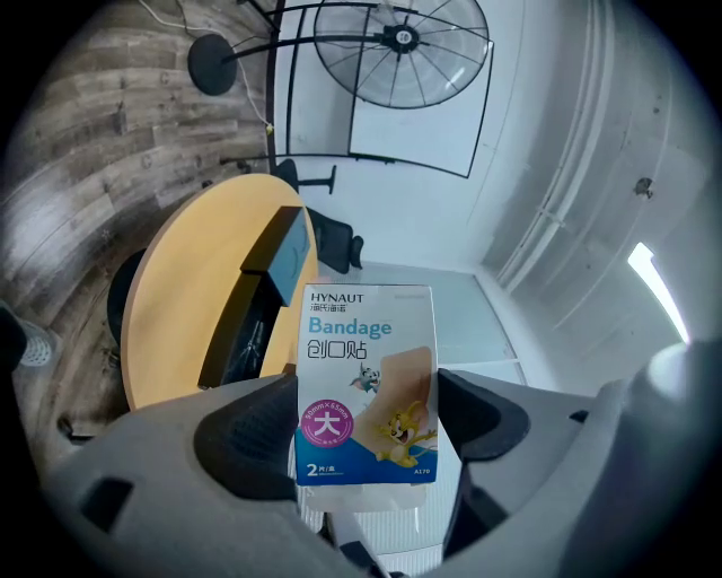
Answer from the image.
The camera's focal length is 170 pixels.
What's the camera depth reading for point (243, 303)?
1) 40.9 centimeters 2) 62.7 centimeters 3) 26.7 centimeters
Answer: 3) 26.7 centimeters
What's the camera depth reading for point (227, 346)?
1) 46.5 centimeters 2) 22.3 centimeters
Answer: 2) 22.3 centimeters
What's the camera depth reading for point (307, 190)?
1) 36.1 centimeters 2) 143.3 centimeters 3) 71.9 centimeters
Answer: 2) 143.3 centimeters
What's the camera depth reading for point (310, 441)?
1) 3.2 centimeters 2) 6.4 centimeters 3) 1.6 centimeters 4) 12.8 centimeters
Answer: 2) 6.4 centimeters
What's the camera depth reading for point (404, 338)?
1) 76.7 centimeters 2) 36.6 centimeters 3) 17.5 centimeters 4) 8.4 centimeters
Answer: 4) 8.4 centimeters
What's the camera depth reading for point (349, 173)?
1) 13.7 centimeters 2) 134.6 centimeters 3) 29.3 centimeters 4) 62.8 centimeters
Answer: 2) 134.6 centimeters
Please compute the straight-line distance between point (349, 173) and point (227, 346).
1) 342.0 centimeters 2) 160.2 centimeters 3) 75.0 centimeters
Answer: 2) 160.2 centimeters
